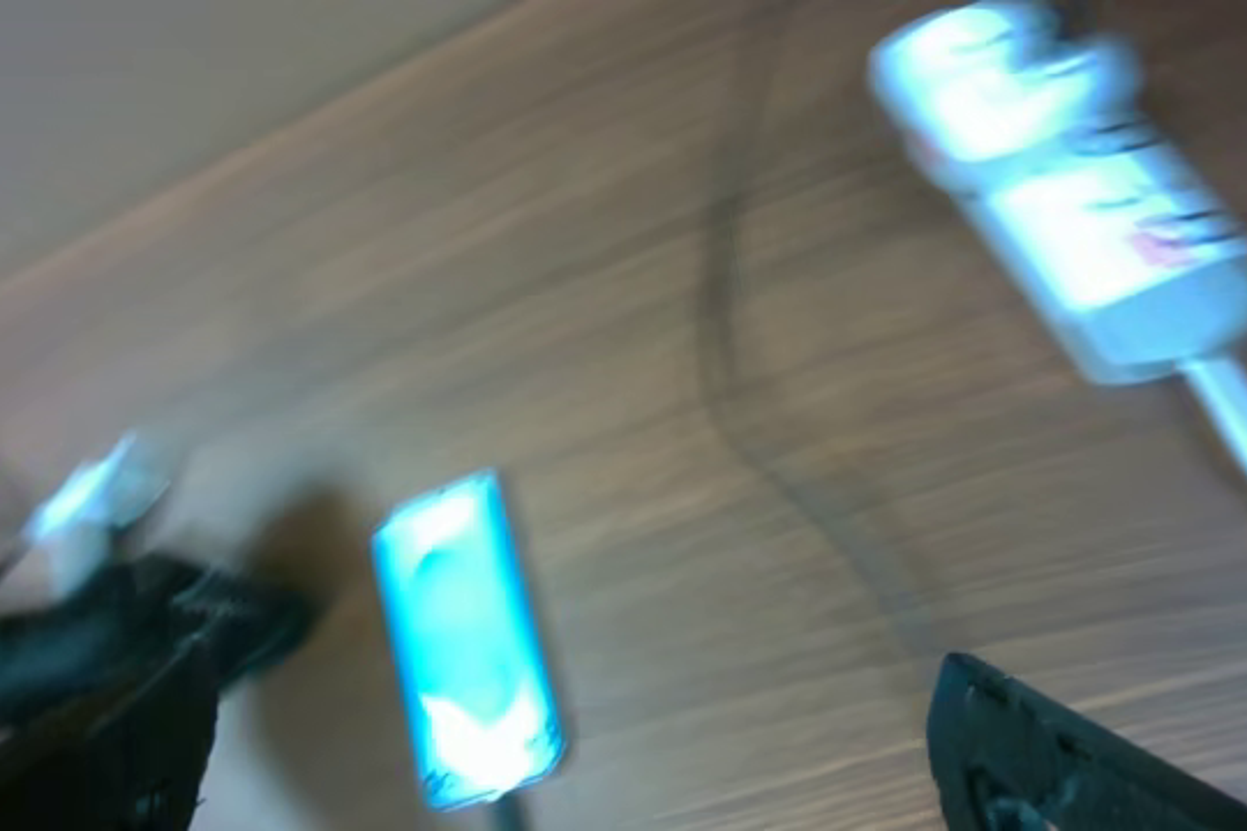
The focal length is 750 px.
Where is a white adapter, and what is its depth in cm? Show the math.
Pixel: (1151, 285)
Edges: (1052, 326), (1213, 198)
Span in pixels = √((1213 - 1052)² + (326 - 198)²) = 206 px
Actual span ≈ 9.1 cm
Depth = focal length × actual span / span in pixels = 750 × 9.1 / 206 = 33.1 cm
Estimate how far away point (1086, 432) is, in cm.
31.7
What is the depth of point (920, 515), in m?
0.327
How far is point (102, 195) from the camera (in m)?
0.573
